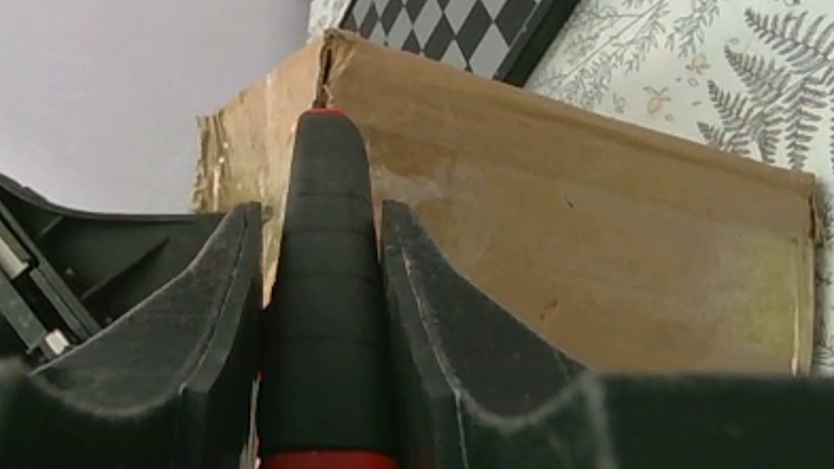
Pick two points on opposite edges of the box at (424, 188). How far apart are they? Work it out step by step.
Actual size ≈ 26.5 cm
Edge pixels: (200, 129), (812, 290)
Size in the image = √((812 − 200)² + (290 − 129)²) = 633 px
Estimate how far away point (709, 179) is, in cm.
31.4
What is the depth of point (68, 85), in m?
0.931
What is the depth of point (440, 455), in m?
0.069
